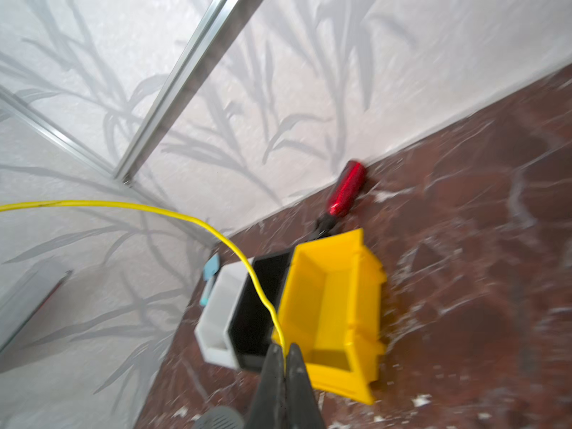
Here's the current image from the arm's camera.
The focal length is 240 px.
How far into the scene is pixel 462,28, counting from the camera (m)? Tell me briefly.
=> Seen from the camera, pixel 462,28 lies at a depth of 0.38 meters.
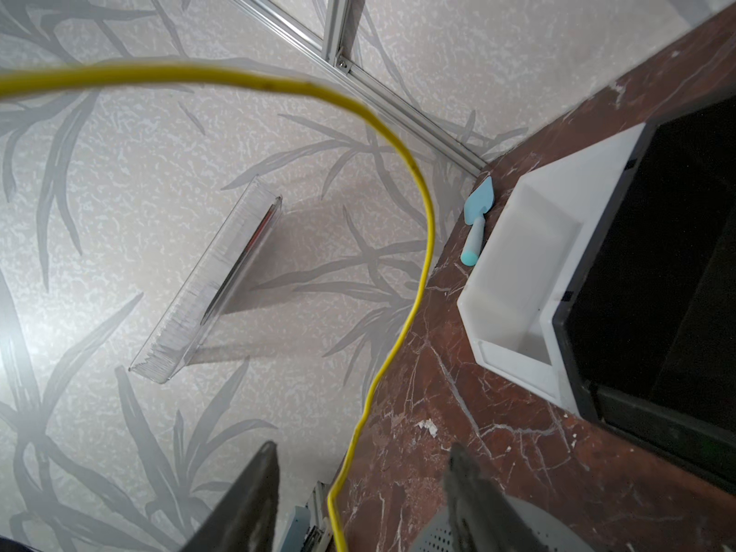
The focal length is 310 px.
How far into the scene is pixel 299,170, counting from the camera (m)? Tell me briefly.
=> Seen from the camera, pixel 299,170 lies at a depth of 0.65 meters.
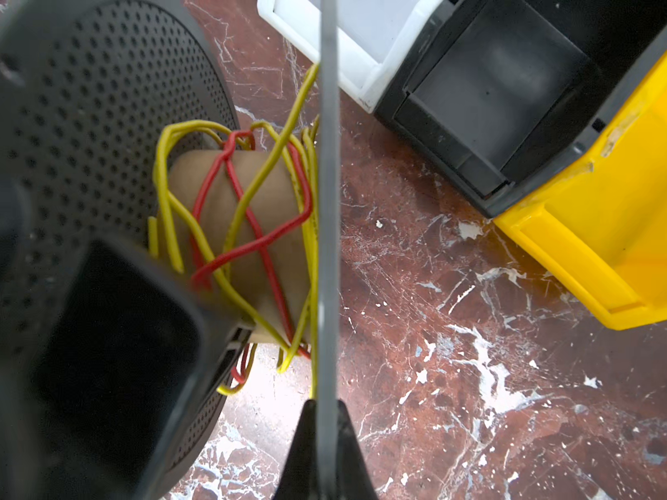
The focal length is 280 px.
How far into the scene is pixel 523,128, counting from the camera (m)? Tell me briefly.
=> Seen from the camera, pixel 523,128 lies at a depth of 0.25 meters.
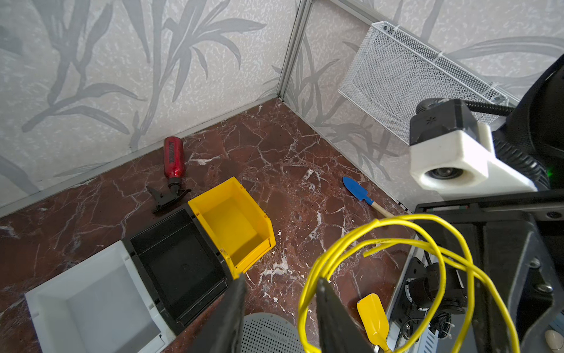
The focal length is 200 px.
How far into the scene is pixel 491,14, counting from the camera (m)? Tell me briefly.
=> Seen from the camera, pixel 491,14 lies at a depth of 0.44 meters.
